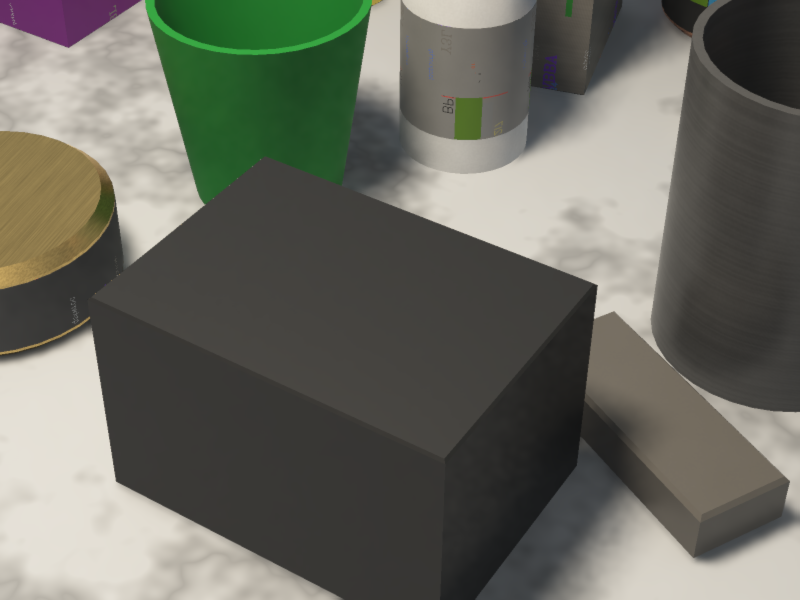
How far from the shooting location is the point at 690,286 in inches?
18.69

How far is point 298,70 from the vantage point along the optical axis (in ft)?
1.652

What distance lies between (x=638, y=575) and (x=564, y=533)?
0.025m

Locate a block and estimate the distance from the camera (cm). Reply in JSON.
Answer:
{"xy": [673, 444], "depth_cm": 44.7}

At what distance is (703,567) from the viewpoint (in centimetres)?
43.5

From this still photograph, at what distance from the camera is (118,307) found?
1.342 ft

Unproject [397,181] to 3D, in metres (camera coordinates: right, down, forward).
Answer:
(-0.001, -0.044, 0.574)

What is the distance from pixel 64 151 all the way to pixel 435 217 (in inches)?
5.16

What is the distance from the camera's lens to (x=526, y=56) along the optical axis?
56.0 centimetres

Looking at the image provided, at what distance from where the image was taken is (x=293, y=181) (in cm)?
45.3

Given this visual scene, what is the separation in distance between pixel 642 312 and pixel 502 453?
135 mm

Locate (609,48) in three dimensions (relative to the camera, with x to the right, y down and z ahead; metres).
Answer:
(0.087, -0.104, 0.648)

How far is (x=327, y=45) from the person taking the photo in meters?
0.503

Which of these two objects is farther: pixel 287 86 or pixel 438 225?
pixel 287 86

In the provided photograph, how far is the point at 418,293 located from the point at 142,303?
7.3 cm

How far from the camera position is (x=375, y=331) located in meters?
0.403

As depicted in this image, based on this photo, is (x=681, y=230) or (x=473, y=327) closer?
(x=473, y=327)
